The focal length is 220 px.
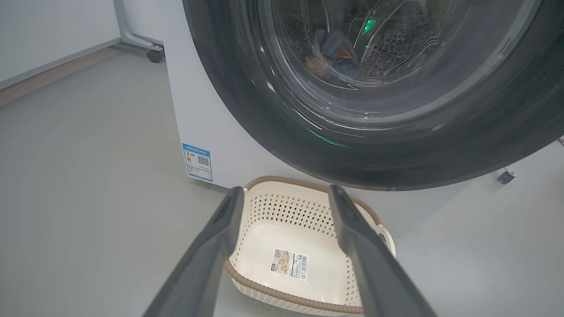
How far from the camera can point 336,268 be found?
45.0cm

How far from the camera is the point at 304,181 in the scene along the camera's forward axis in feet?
1.408

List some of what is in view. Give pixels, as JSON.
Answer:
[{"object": "steel drum", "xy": [396, 43]}, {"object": "clothes", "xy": [330, 53]}, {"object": "washing machine door", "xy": [396, 145]}, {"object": "small blue label", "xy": [197, 161]}]
